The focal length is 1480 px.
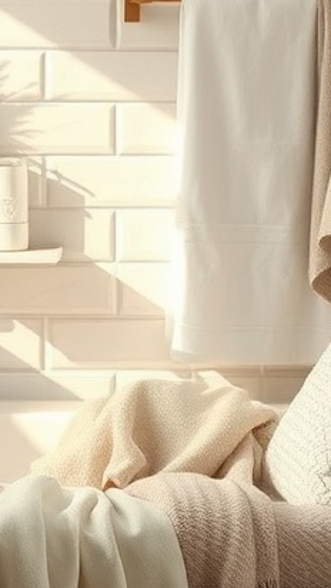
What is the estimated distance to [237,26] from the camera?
3.51m

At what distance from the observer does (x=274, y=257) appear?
3.56 meters

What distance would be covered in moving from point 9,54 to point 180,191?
0.54m

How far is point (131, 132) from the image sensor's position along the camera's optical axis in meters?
3.62

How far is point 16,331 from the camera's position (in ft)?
12.0

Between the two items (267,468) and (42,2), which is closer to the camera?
(267,468)

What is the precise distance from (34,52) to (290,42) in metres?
0.62

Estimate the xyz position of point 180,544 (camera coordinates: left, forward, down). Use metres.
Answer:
(-0.02, 2.47, 0.41)

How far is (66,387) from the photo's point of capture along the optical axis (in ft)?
12.0

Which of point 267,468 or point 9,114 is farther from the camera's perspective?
point 9,114

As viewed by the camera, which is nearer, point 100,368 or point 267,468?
point 267,468

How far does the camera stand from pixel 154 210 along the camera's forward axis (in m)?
3.65

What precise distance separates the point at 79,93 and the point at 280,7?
53 centimetres

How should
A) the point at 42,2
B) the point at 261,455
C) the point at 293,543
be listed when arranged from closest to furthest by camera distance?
the point at 293,543 → the point at 261,455 → the point at 42,2

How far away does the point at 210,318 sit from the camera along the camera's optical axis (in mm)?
3554

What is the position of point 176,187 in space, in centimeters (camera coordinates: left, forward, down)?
(-3, 360, -26)

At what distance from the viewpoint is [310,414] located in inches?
109

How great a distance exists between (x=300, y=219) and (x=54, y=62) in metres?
0.71

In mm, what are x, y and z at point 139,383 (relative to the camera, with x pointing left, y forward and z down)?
(56, 3110, 186)

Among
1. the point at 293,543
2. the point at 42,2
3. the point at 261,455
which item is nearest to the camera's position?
the point at 293,543

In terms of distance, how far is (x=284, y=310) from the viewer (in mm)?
3569

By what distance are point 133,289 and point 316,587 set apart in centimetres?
128

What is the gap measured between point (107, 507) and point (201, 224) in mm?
1188
